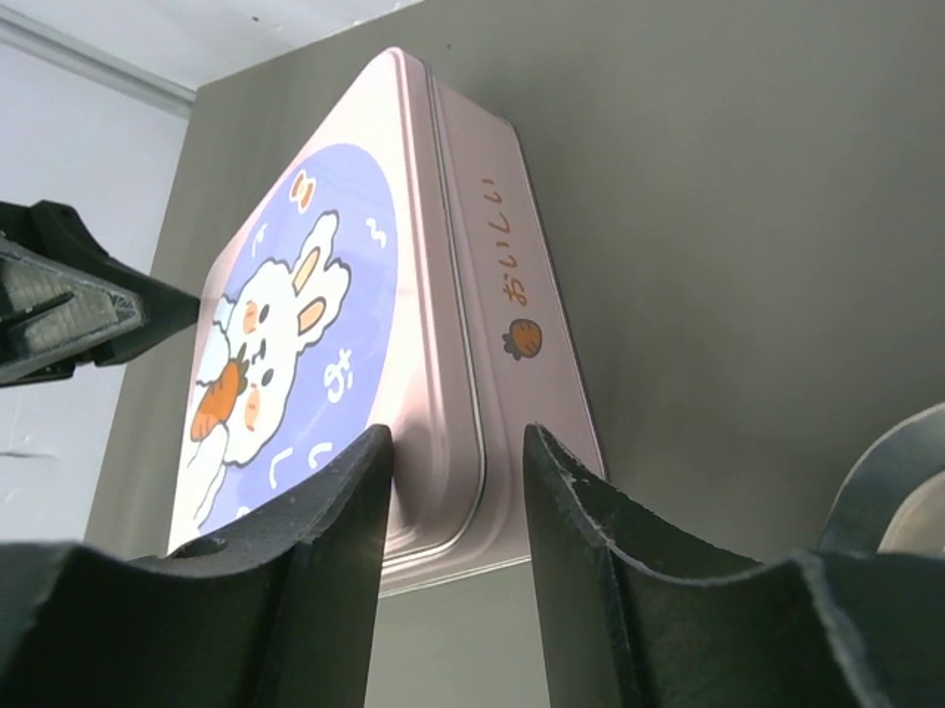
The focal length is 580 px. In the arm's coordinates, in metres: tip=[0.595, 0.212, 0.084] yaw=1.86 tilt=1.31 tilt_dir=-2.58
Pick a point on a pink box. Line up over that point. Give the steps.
Pink box: pixel (381, 294)
Spot straight below the gripper: (457, 437)
Gap right in the picture ≈ -0.017 m
Gap up in the picture ≈ 0.042 m
Picture right, in the arm's axes = (cos(yaw), sin(yaw)) = (cos(1.86), sin(1.86)) = (-0.285, 0.958)
Picture up, in the arm's axes = (-sin(yaw), cos(yaw)) = (-0.958, -0.285)
Move = gap right × picture right + gap up × picture up = -0.017 × (-0.285, 0.958) + 0.042 × (-0.958, -0.285) = (-0.035, -0.028) m
New position = tip + move = (0.595, 0.212) + (-0.035, -0.028) = (0.560, 0.184) m
Distance to move = √((-0.035)² + (-0.028)²) = 0.045 m
Lined up before the move (within 0.02 m)? 0.045 ≥ 0.02, so no
